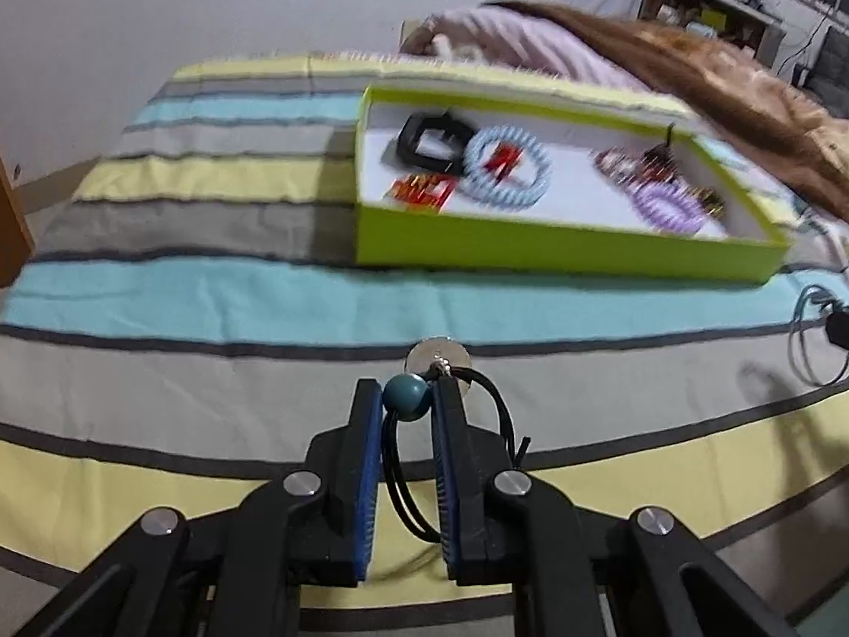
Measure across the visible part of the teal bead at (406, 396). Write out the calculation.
Actual size ~ 1.2 cm
Endpoints: (406, 373), (406, 420)
Size in pixels = 420 - 373 = 47 px
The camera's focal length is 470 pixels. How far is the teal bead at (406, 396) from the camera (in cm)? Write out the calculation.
Depth = focal length * actual size / size in pixels = 470 * 1.2 / 47 = 12.0 cm
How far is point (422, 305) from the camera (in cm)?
20.6
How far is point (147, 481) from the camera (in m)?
0.131
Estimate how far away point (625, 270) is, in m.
0.229
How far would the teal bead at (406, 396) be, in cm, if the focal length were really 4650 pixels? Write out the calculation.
Depth = focal length * actual size / size in pixels = 4650 * 1.2 / 47 = 118.7 cm
